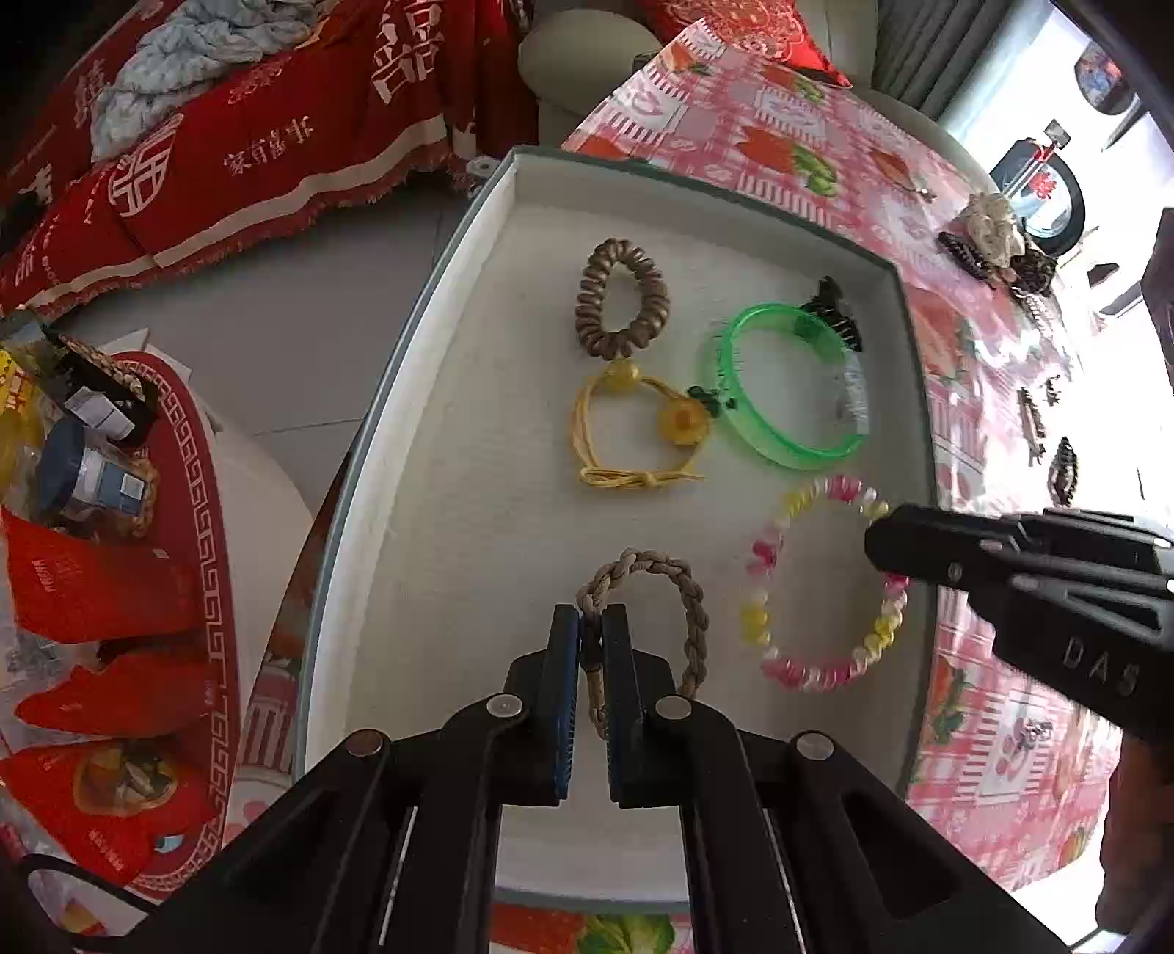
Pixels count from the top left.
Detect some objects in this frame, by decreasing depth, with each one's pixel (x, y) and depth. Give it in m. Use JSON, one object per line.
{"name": "green plastic bangle", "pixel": [826, 343], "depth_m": 0.186}
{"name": "white rectangular tray", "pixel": [464, 516], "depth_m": 0.155}
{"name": "pink yellow bead bracelet", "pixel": [790, 673], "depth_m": 0.125}

